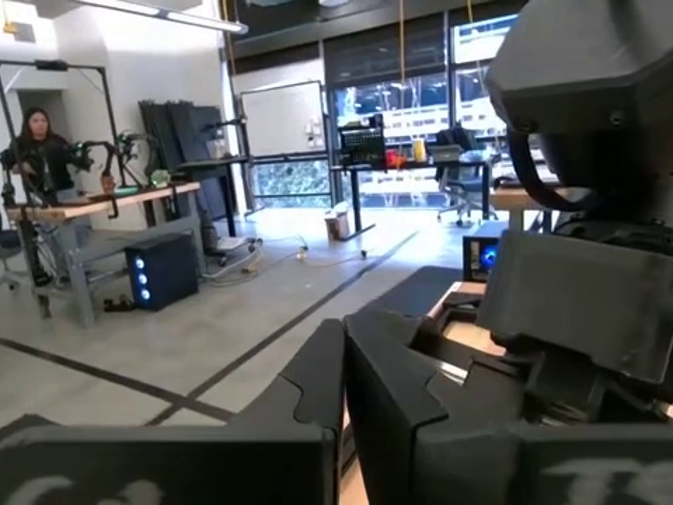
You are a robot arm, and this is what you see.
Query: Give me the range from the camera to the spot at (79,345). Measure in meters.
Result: 2.712
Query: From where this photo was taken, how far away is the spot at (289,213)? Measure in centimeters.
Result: 533.5
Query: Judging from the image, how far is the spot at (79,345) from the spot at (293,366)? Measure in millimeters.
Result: 3142
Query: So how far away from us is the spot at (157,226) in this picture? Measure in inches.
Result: 137.1
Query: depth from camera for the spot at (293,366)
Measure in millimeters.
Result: 76
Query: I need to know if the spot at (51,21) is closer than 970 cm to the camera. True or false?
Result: True.
